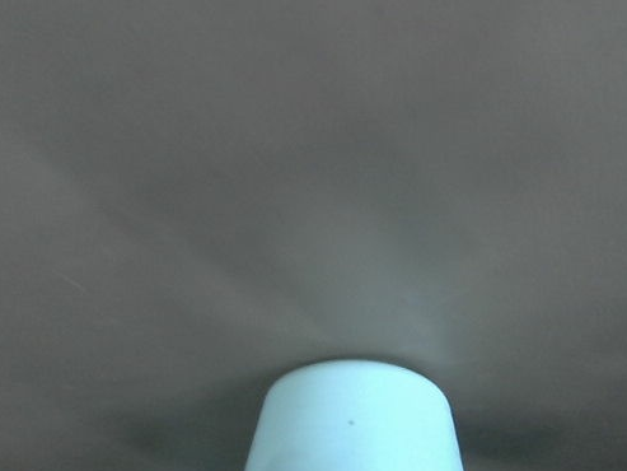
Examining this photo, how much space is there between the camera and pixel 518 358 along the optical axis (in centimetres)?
16.3

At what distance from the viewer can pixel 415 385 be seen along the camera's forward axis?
0.167 meters

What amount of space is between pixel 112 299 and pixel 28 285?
0.021 meters

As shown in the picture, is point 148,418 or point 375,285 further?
point 148,418

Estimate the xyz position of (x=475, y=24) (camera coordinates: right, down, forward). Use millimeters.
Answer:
(24, -32, 88)

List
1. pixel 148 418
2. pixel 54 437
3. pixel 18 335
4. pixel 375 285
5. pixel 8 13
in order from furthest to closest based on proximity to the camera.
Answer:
pixel 54 437, pixel 148 418, pixel 18 335, pixel 375 285, pixel 8 13

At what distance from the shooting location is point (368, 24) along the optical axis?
90 mm

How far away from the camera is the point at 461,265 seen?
0.133 m

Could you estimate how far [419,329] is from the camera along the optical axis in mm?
156

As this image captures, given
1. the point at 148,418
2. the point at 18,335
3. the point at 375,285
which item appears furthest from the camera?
the point at 148,418

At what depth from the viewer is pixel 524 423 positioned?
196 mm

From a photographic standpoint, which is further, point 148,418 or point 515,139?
point 148,418

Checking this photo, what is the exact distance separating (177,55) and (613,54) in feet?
0.226

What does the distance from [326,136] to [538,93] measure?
0.037 m

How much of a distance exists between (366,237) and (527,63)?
5.1 cm

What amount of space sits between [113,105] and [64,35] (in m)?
0.014

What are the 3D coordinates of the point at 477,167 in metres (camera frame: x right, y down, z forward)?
(0.031, -0.013, 0.110)

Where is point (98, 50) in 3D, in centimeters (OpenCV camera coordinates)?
(-3.5, -3.0, 9.7)

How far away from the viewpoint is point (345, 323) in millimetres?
157

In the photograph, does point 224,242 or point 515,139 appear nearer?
point 515,139

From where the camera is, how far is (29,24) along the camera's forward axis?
0.095 meters

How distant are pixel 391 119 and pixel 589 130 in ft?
0.113

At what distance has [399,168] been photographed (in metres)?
0.112
